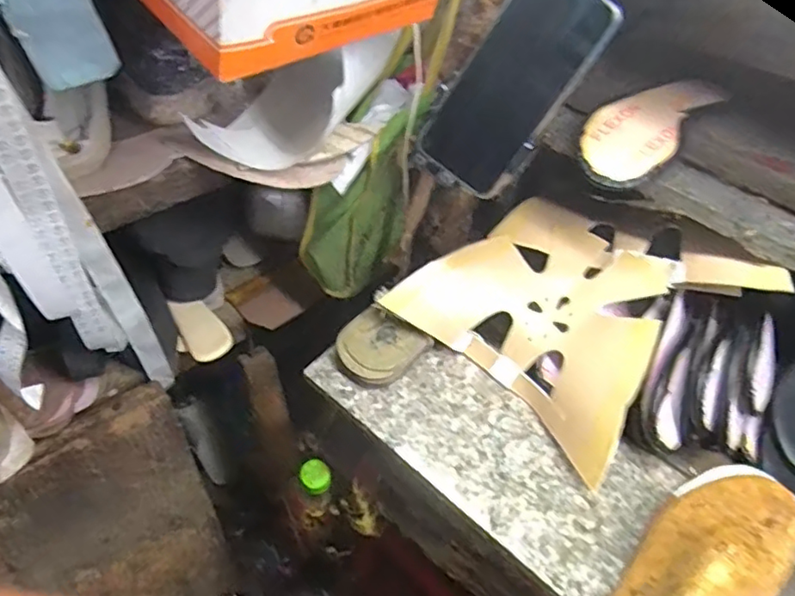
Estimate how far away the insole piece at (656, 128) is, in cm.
54.8
